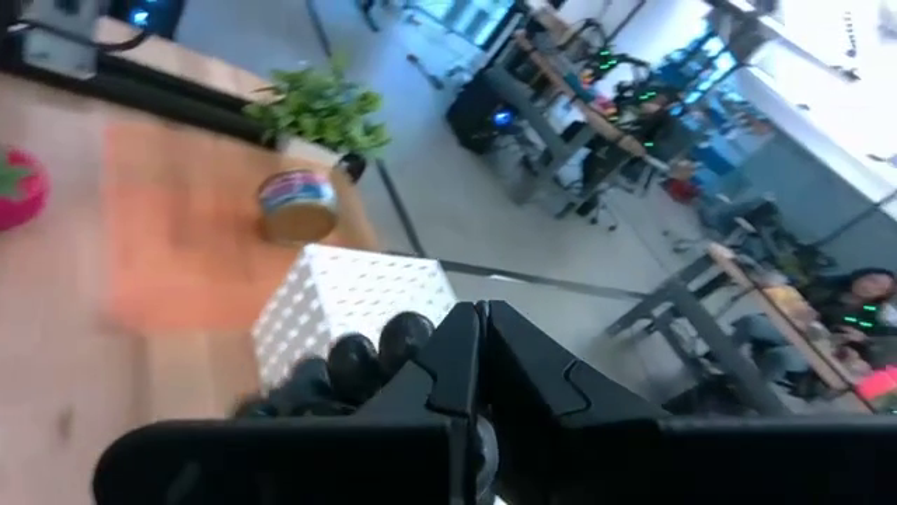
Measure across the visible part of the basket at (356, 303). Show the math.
Real span: about 17.9 cm
Opposite edges: (252, 331), (434, 261)
Span in the image = sqrt((434 - 252)^2 + (331 - 261)^2) = 195 px
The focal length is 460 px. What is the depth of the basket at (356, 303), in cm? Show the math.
Depth = focal length * real span / span in the image = 460 * 17.9 / 195 = 42.2 cm
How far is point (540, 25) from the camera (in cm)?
392.1
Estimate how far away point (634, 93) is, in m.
3.737
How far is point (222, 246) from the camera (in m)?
0.464
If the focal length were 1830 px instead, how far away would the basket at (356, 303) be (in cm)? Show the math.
Depth = focal length * real span / span in the image = 1830 * 17.9 / 195 = 168.0 cm
